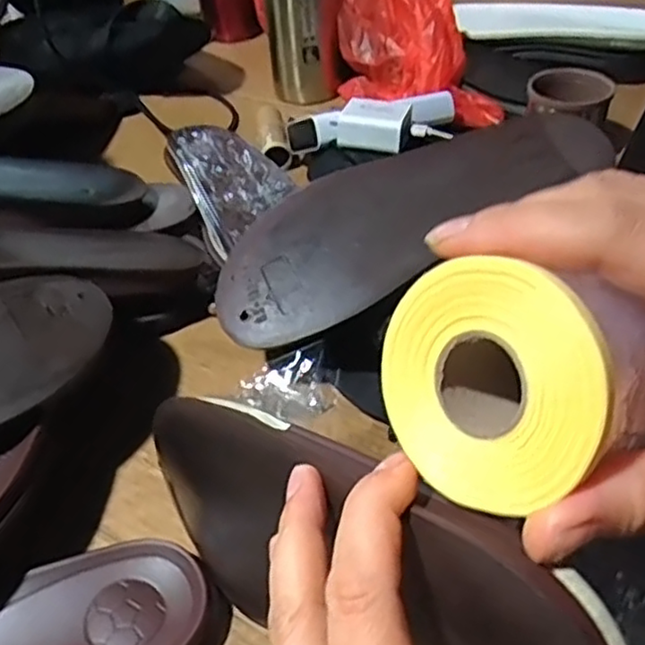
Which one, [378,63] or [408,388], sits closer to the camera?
[408,388]

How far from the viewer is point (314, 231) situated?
17.83 inches

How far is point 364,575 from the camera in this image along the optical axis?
0.545ft

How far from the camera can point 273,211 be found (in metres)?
0.463

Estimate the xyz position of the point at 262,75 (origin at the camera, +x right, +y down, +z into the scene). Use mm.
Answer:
(-71, -290, 802)

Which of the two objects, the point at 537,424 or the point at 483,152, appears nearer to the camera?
the point at 537,424

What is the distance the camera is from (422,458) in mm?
191

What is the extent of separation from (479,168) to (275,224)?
0.140 metres

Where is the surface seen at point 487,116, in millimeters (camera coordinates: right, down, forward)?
(165, -206, 679)

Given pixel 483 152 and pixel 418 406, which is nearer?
pixel 418 406

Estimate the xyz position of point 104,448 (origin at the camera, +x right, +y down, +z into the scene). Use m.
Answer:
(-0.154, 0.089, 0.480)

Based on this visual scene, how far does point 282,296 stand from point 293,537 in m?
0.247

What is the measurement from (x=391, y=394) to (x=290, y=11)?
0.604 metres

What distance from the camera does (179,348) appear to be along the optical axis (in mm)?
494

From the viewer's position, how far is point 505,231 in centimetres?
17.6

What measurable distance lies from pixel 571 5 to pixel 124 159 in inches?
20.69

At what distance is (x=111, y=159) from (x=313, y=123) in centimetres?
24.1

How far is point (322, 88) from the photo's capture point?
0.749 metres

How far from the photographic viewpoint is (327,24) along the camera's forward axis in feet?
2.301

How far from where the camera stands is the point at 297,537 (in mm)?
202

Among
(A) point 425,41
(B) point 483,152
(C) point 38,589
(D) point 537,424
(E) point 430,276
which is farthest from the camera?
(A) point 425,41

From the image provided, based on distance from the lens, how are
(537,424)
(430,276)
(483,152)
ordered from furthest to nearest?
1. (483,152)
2. (430,276)
3. (537,424)

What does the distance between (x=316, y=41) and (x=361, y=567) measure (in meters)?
0.640
